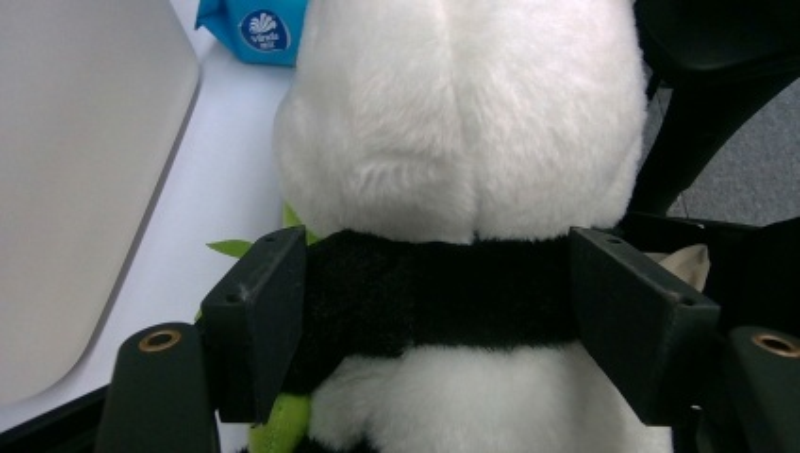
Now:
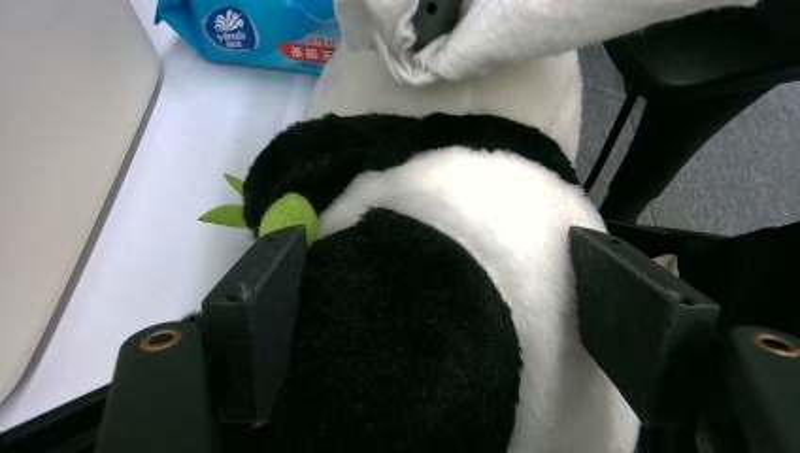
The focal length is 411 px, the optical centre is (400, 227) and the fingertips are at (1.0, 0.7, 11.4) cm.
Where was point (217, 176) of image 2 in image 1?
[254, 170]
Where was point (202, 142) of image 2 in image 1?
[239, 138]
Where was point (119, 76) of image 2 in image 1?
[164, 78]
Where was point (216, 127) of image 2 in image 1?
[251, 124]
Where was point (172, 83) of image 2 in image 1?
[211, 85]
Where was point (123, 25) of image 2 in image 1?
[166, 30]
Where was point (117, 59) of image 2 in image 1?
[163, 62]
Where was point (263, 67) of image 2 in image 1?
[294, 66]
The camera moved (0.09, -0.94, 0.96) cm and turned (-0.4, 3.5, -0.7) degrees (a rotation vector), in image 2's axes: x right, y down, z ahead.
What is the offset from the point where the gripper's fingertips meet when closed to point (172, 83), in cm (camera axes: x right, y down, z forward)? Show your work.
Same point in image 1: (211, 85)
Lens distortion: small
Corrected for the turn = (211, 85) rotated by (0.4, -3.5, 0.7) degrees = (181, 75)
Shift in x = 181 - 172 = 9 px, too small to triangulate
Depth by eye ≈ 27.9 cm
Right of the camera = (x - centre x) * depth / focal length = (172 - 400) * 27.9 / 411 = -15.5 cm
Down from the camera = (y - centre y) * depth / focal length = (83 - 227) * 27.9 / 411 = -9.8 cm
Offset = (right, down, depth) - fingertips = (-15.5, -9.8, 27.9) - (1.0, 0.7, 11.4) = (-16.5, -10.5, 16.5) cm
Between the fingers? no
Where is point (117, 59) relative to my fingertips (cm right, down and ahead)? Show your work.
Same point in image 1: (163, 62)
Lens distortion: small
Corrected for the turn = (163, 62) rotated by (0.4, -3.5, 0.7) degrees = (130, 49)
Shift in x = 130 - 117 = 13 px
Pixels from centre = 130 - 400 = -270 px
Depth = (focal length * move right - pixels from centre * move ahead) / shift = (411 * 0.09 - (-270) * 0.96) / 13 = (36.99 - (-259.2)) / 13 = 296.19 / 13 = 22.8 cm
Right of the camera ≈ -15.9 cm
Down from the camera ≈ -9.4 cm
Offset = (right, down, depth) - fingertips = (-15.9, -9.4, 22.8) - (1.0, 0.7, 11.4) = (-16.9, -10.1, 11.4) cm
Between the fingers? no
